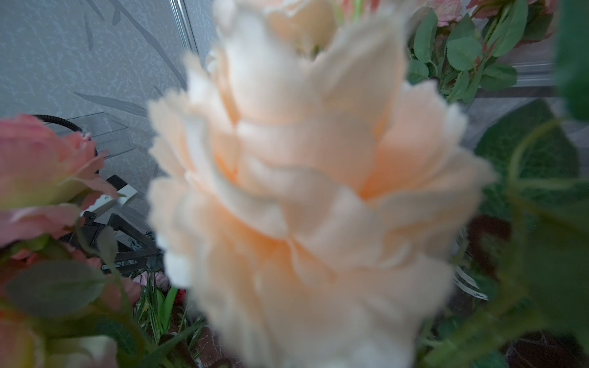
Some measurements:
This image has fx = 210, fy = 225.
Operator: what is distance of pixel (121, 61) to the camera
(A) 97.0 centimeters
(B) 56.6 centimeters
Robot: B
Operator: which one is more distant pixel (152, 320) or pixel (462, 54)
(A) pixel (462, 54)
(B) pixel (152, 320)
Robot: B
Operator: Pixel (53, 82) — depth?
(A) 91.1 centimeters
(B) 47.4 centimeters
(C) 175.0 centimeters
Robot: B
